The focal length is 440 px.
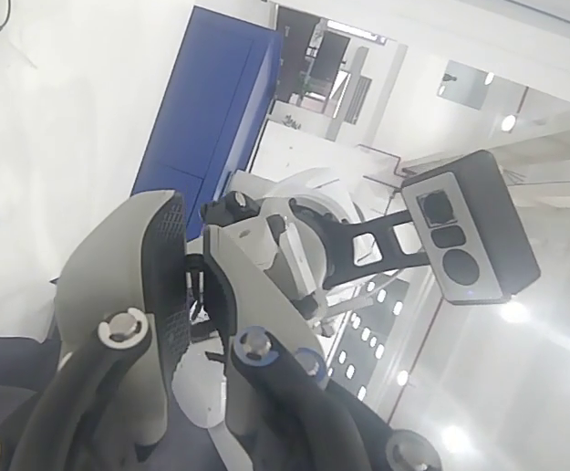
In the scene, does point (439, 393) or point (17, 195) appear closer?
point (17, 195)

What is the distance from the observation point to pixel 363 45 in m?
6.739

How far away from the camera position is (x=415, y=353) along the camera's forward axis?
7624 mm

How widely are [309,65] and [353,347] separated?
15.114 ft

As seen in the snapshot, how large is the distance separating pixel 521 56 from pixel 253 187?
4515mm

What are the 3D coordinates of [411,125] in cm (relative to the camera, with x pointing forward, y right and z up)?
(728.7, 195.0, 171.5)

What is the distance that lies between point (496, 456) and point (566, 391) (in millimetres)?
1187

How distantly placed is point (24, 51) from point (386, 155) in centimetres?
748.4

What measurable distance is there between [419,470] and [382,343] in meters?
7.949

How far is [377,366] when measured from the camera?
758.6 centimetres

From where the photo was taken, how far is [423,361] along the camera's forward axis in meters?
7.491

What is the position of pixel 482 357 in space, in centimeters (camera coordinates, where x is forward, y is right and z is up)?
(671.6, 277.1, -172.6)

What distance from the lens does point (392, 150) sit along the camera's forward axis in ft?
24.448

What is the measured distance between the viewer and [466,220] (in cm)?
21.0

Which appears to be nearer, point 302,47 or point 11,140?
point 11,140

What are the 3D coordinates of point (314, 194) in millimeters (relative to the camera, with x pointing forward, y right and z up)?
(316, 20, 28)

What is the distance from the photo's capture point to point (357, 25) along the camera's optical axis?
5.004 metres

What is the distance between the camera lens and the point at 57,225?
50.0 centimetres

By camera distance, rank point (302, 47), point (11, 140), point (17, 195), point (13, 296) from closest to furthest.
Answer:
1. point (11, 140)
2. point (17, 195)
3. point (13, 296)
4. point (302, 47)

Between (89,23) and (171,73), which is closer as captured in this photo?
(89,23)

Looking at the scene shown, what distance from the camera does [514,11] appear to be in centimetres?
424.4

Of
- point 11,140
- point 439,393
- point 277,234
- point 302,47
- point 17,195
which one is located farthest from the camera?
point 439,393

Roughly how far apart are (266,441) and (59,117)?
1.425 feet
